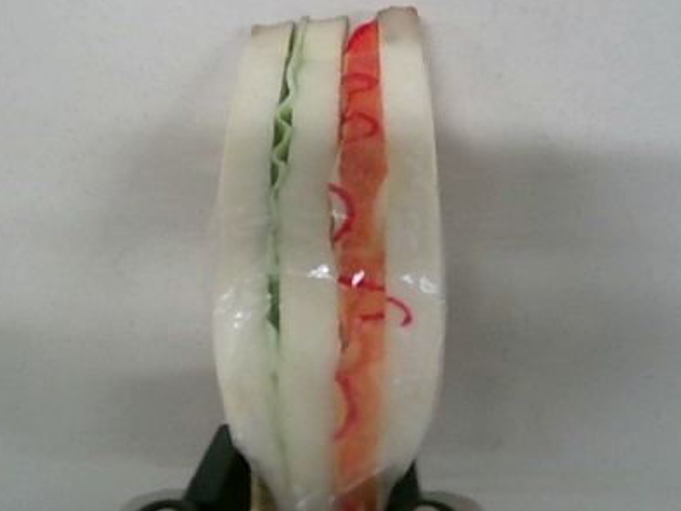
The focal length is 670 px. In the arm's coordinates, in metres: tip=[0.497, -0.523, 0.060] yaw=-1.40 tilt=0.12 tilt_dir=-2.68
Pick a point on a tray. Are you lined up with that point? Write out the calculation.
Tray: pixel (676, 71)
Spot straight below the gripper: (317, 461)
Offset right in the image ≈ 0.104 m
Offset up in the image ≈ 0.090 m
Image right, in the arm's axes = (cos(yaw), sin(yaw)) = (cos(-1.40), sin(-1.40)) = (0.170, -0.985)
Image up, in the arm's axes = (-sin(yaw), cos(yaw)) = (0.985, 0.170)
Move = offset right × image right + offset up × image up = 0.104 × (0.170, -0.985) + 0.090 × (0.985, 0.170) = (0.106, -0.087) m
Target = tip + move = (0.497, -0.523) + (0.106, -0.087) = (0.603, -0.610) m
Distance to move = √(0.106² + (-0.087)²) = 0.137 m
Lined up (within 0.02 m)? 0.137 ≥ 0.02, so no
